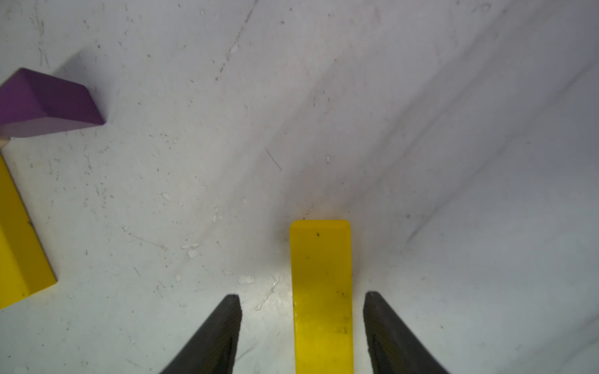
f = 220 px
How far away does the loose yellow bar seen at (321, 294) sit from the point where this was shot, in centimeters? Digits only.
11.2
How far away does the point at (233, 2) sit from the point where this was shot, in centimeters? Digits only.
11.6
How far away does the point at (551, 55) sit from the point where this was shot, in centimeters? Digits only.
9.8
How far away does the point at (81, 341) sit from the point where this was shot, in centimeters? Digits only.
15.5
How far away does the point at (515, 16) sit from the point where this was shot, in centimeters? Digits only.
9.9
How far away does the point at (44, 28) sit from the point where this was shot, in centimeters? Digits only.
13.4
